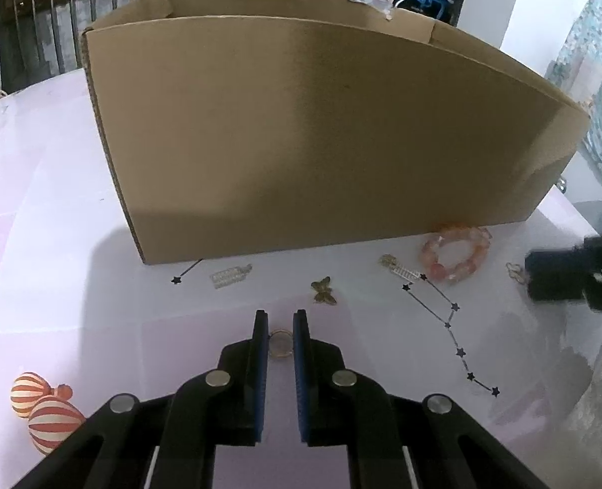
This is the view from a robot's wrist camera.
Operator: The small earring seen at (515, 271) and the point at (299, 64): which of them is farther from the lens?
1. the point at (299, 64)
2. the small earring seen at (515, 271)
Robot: 2
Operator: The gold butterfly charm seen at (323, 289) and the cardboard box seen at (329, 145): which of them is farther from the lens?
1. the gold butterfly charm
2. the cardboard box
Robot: 1
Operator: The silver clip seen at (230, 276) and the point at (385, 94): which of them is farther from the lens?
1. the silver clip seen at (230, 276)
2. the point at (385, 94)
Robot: 1
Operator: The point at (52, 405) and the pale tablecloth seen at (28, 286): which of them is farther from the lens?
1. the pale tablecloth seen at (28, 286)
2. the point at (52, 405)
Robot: 1
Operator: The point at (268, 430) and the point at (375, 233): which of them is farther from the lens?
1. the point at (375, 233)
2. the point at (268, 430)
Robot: 1
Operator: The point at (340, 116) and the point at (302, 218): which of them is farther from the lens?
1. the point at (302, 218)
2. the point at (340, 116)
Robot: 1
